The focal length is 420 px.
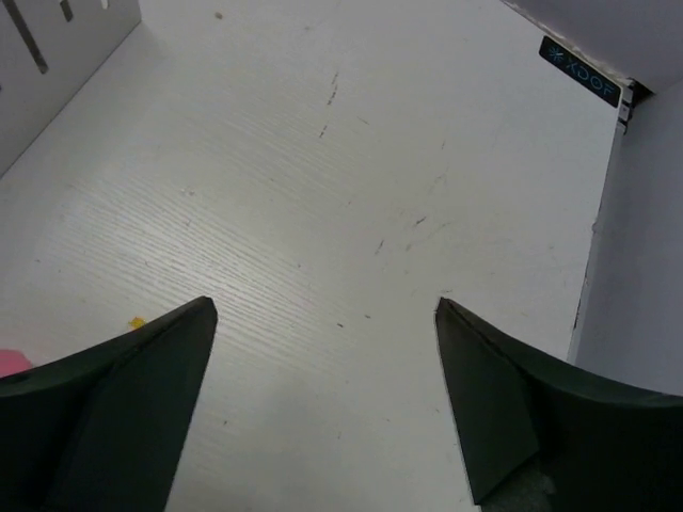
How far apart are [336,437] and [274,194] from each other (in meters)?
0.177

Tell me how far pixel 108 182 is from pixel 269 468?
215mm

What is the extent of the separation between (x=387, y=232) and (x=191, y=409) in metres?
0.228

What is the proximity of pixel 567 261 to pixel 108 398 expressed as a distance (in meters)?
0.389

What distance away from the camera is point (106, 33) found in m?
0.283

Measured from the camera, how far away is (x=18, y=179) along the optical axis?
0.862 ft

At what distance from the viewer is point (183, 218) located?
28.7 centimetres

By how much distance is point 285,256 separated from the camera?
0.988ft

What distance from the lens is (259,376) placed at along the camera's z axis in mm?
274

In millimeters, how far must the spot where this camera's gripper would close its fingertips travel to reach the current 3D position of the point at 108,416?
79

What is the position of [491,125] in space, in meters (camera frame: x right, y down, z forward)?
(0.142, -0.130, 0.394)

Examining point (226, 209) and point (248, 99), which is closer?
point (226, 209)

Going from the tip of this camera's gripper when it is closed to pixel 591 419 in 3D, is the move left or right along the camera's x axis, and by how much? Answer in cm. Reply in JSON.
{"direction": "right", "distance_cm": 4.2}

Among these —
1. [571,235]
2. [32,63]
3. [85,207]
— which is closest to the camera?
[32,63]

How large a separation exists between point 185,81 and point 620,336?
16.58 inches

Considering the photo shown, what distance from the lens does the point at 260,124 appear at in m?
0.323

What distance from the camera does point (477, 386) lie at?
10.8 centimetres

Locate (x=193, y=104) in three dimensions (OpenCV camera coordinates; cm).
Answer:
(-11.1, -11.9, 31.1)

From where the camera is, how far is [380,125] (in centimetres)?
35.6

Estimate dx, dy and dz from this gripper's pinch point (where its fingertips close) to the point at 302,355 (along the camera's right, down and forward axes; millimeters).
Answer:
(-21, 47, 137)

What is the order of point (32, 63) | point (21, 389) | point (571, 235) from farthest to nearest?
1. point (571, 235)
2. point (32, 63)
3. point (21, 389)

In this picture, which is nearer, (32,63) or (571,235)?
(32,63)

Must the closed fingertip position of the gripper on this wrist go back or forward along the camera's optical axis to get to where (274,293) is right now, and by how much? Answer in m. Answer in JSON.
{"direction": "forward", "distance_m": 0.142}

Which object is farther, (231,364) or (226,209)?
(226,209)

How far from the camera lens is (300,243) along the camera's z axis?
307 mm

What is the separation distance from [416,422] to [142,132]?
0.284 metres

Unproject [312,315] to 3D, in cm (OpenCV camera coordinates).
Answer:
(-2.1, 3.7, 29.5)
